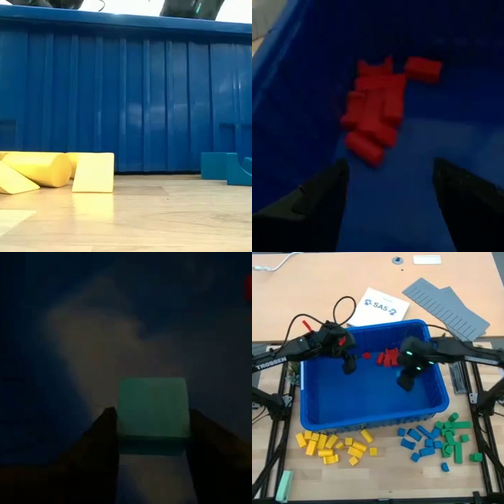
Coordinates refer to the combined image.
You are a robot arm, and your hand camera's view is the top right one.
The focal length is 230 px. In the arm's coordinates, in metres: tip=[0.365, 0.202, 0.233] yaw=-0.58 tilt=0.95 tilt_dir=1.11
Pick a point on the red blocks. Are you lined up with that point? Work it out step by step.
Red blocks: at (375, 116)
Where the gripper would land if lowered vertically: (409, 237)
Offset right in the image ≈ -0.036 m
Offset up in the image ≈ 0.175 m
Image right, in the arm's axes = (cos(yaw), sin(yaw)) = (cos(-0.58), sin(-0.58)) = (0.836, -0.548)
Image up, in the arm's axes = (-sin(yaw), cos(yaw)) = (0.548, 0.836)
Move = offset right × image right + offset up × image up = -0.036 × (0.836, -0.548) + 0.175 × (0.548, 0.836) = (0.066, 0.166) m
New position = tip + move = (0.365, 0.202) + (0.066, 0.166) = (0.431, 0.368) m
Distance to move = √(0.066² + 0.166²) = 0.179 m
Lined up (within 0.02 m)? 0.179 ≥ 0.02, so no
